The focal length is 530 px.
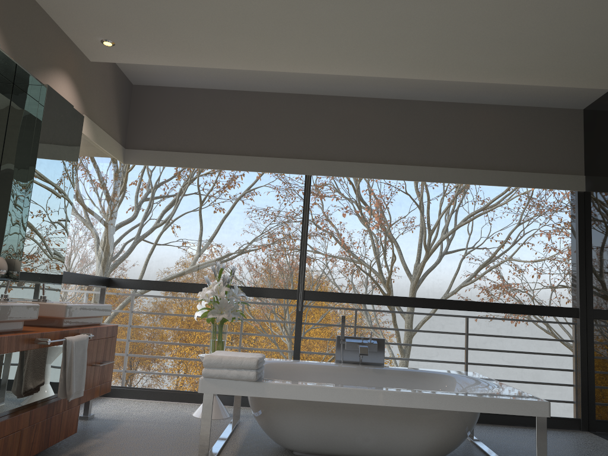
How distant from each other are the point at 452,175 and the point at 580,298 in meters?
1.63

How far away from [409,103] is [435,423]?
3.13 meters

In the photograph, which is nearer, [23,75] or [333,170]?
[23,75]

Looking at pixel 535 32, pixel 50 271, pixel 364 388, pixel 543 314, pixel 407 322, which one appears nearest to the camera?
pixel 364 388

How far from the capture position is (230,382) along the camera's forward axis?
2.95 m

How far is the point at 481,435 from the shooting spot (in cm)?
425

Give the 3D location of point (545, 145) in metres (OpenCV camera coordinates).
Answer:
(2.33, -0.75, 5.08)

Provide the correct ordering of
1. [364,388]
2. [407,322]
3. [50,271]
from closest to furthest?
1. [364,388]
2. [50,271]
3. [407,322]

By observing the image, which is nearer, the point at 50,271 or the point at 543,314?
the point at 50,271

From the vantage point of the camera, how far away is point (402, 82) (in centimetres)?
478

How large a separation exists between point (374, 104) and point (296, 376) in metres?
2.71

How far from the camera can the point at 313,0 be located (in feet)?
10.6

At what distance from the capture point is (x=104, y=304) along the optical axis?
3.82m

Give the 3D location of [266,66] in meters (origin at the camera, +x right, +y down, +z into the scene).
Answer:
(-0.30, -1.23, 4.16)

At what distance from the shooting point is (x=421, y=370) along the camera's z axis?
4.09 meters

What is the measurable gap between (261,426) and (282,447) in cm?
26

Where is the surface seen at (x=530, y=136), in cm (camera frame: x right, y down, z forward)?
(219, -84, 509)

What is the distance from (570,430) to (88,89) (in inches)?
199

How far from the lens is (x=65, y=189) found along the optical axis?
3954 mm

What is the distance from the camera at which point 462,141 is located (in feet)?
16.7

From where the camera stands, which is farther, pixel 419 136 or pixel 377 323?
pixel 377 323

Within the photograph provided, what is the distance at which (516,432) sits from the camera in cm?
445

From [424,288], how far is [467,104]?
8.07 feet
